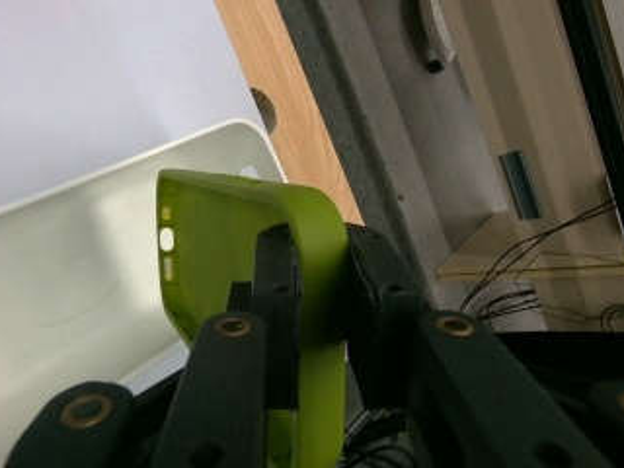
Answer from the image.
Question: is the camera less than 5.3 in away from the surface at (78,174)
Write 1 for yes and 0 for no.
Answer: 0

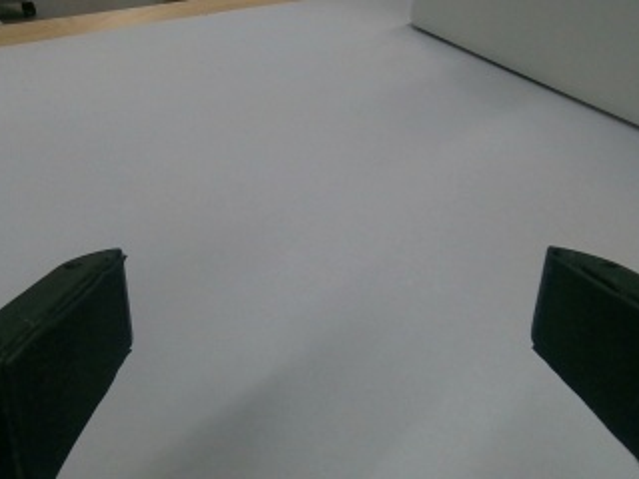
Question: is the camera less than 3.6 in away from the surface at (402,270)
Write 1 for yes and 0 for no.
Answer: 0

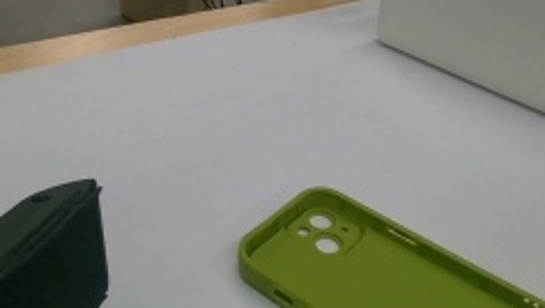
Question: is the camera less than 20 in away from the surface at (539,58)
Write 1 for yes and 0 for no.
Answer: 1

